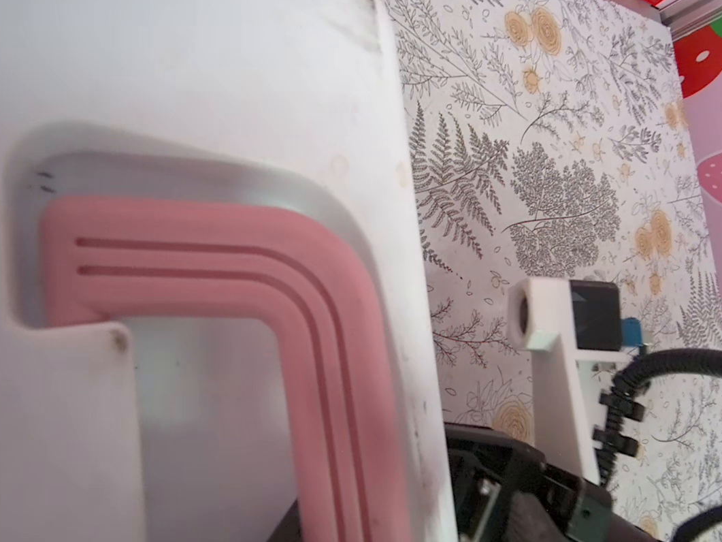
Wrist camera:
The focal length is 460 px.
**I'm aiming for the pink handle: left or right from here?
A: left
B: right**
A

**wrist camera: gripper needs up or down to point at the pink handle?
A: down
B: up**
B

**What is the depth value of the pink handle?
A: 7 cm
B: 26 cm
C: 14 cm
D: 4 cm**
A

